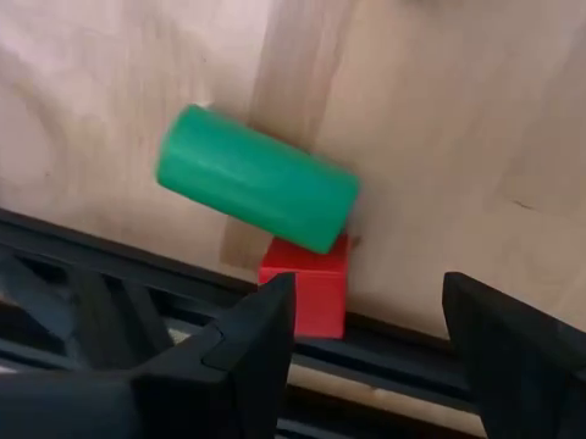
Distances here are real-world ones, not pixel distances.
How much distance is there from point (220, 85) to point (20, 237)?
100mm

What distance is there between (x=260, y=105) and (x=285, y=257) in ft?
0.176

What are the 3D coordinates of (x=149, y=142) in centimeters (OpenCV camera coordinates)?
(-5.3, -2.9, 15.2)

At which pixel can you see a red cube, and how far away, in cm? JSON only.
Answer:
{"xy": [305, 289], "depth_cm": 13.5}

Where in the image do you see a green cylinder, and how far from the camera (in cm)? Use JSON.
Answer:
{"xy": [255, 194], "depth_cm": 12.2}

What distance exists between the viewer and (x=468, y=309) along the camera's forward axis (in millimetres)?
82

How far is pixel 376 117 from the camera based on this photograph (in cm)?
13.4

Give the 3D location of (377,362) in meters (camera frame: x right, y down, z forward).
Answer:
(0.034, 0.058, 0.156)

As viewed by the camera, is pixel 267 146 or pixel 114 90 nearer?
pixel 267 146

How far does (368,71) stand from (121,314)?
0.388 ft

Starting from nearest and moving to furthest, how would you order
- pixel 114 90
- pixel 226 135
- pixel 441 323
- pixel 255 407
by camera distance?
pixel 255 407 → pixel 226 135 → pixel 114 90 → pixel 441 323

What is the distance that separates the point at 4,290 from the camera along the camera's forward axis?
0.161 m

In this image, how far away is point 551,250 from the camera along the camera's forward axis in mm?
144

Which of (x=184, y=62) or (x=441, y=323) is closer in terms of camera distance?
(x=184, y=62)

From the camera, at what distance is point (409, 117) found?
0.132 meters

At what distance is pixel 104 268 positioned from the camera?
0.157 meters

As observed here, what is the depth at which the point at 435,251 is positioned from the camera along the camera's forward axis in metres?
0.153

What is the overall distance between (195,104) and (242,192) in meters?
0.042

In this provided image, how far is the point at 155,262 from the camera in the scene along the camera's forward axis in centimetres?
16.8
